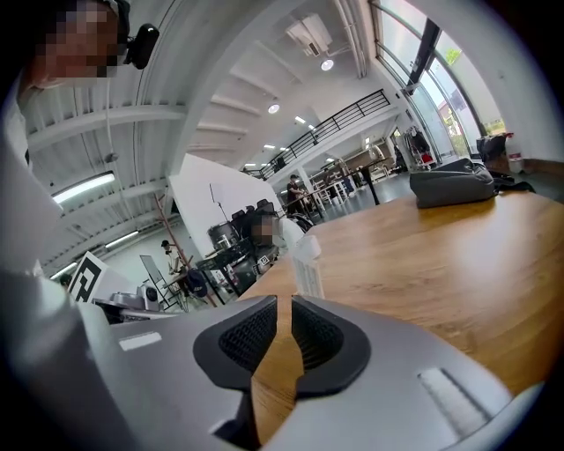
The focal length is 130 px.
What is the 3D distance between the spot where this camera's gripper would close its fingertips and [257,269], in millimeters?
1085

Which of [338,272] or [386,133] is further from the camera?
[386,133]

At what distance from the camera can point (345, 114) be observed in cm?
398.6

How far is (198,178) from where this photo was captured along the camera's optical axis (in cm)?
274.2

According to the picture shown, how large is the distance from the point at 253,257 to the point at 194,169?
2711mm

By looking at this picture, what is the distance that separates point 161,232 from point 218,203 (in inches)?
114.43

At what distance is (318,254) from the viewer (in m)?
0.47

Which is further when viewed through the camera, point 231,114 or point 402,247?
point 231,114

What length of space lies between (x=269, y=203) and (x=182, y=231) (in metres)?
3.10

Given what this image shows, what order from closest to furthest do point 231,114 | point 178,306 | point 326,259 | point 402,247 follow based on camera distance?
point 402,247 → point 326,259 → point 178,306 → point 231,114

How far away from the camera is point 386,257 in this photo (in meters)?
0.27

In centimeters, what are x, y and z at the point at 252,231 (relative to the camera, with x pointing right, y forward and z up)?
(-26.9, 117.4, -3.0)

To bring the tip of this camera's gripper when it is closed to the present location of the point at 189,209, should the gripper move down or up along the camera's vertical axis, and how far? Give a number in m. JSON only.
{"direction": "up", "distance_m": 0.435}

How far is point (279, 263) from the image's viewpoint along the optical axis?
57.1cm

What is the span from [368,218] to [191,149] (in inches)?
213.41

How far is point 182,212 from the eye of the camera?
7.362 ft

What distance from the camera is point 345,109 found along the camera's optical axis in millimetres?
3766

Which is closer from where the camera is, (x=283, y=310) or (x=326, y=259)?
(x=283, y=310)

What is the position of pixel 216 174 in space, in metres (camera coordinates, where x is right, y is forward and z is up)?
(-1.785, 3.240, 1.437)

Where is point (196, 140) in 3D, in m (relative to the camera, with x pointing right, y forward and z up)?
(-2.929, 3.567, 2.973)

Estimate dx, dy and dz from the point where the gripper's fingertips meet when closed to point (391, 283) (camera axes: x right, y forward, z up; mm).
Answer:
(210, 89, -50)

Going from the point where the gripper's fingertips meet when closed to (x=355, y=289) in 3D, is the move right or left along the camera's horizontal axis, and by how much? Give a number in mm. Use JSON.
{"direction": "right", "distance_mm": 155}

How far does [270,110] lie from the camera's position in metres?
3.95

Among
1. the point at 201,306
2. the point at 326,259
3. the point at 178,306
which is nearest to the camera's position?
the point at 326,259

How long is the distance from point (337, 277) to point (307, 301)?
0.814 feet

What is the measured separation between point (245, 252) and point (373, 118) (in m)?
5.94

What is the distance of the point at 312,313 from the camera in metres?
0.08
